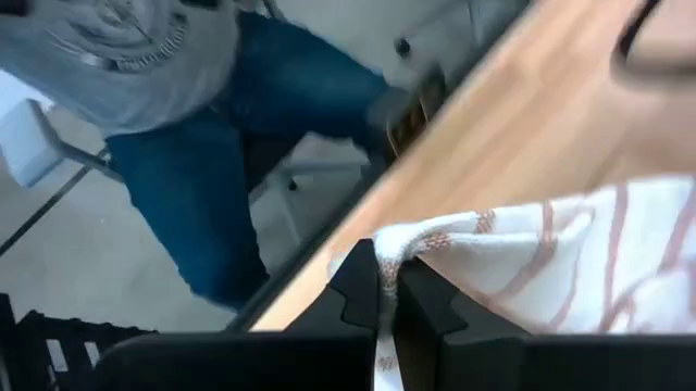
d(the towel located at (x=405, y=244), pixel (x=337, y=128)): 28.7 inches.
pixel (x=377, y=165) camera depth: 12.8 inches.
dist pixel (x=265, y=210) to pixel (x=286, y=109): 26.4 inches.
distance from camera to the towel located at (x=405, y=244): 3.7 inches.
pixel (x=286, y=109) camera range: 30.8 inches.
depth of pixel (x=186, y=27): 25.4 inches.
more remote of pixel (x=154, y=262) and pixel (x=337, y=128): Pixel (x=154, y=262).
